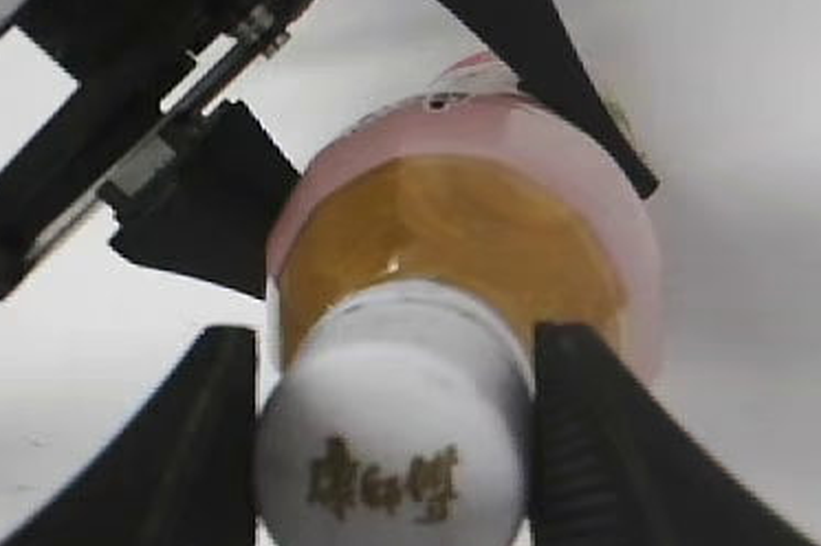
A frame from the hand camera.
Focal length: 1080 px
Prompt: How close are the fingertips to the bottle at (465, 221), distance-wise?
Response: Estimated at 0.025 m.

